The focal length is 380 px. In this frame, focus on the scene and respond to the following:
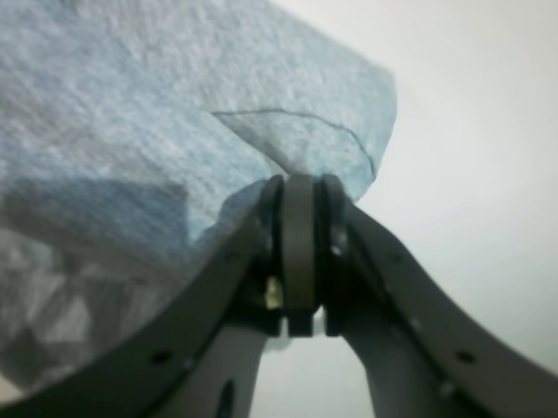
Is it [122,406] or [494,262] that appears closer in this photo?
[122,406]

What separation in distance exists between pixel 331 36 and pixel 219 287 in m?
0.16

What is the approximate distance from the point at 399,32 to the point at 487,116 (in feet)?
0.26

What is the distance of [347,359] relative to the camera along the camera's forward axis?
238mm

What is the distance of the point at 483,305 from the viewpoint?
25.8 cm

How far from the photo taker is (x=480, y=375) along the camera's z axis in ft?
0.16

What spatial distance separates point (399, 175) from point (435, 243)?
2.19 inches

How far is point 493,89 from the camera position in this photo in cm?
21.9

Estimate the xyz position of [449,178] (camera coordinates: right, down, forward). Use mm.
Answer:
(107, -19, 226)

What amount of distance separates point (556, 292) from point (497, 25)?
0.21 metres

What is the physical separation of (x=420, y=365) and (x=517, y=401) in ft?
0.05

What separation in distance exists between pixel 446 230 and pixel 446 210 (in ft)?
0.04

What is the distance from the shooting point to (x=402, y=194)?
22.0 cm

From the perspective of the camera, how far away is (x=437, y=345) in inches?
2.17

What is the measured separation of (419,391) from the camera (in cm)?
5.7

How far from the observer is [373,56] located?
0.20 meters

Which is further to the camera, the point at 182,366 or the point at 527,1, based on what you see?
the point at 527,1

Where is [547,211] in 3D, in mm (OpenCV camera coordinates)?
(198, 1, 253)

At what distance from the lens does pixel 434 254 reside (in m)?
0.24

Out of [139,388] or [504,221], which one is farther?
[504,221]

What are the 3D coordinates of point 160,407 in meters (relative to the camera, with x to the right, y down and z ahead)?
(-0.015, 0.026, 0.050)
